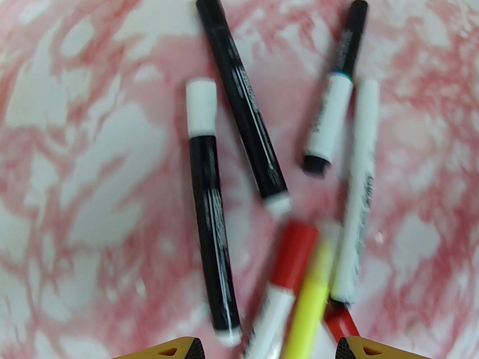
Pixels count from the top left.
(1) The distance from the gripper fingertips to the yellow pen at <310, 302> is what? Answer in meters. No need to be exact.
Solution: Approx. 0.07 meters
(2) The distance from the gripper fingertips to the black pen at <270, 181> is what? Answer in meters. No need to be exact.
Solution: Approx. 0.08 meters
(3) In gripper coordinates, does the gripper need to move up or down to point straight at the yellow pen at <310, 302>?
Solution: Down
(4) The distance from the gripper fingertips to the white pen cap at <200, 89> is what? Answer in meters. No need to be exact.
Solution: Approx. 0.13 meters
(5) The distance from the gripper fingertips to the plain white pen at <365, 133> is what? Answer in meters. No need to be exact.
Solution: Approx. 0.13 meters
